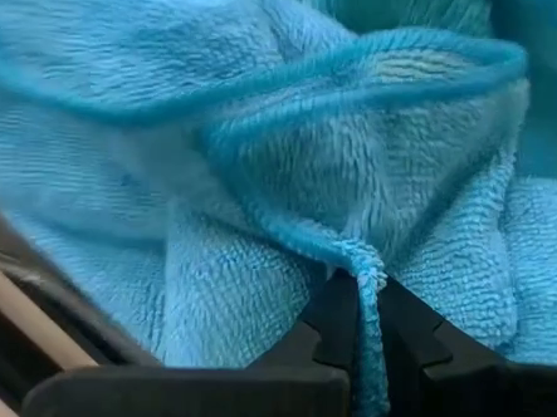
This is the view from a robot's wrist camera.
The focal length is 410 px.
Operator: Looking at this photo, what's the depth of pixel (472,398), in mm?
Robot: Its depth is about 44 millimeters.
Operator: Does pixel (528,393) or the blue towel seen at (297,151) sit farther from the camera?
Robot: Farther: the blue towel seen at (297,151)
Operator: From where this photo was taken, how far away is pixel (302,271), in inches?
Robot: 4.1 inches or so.
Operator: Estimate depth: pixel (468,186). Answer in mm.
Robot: Looks like 111 millimeters.
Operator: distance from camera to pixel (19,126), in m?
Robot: Roughly 0.128 meters from the viewpoint.
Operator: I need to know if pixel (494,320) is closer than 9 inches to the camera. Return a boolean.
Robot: true
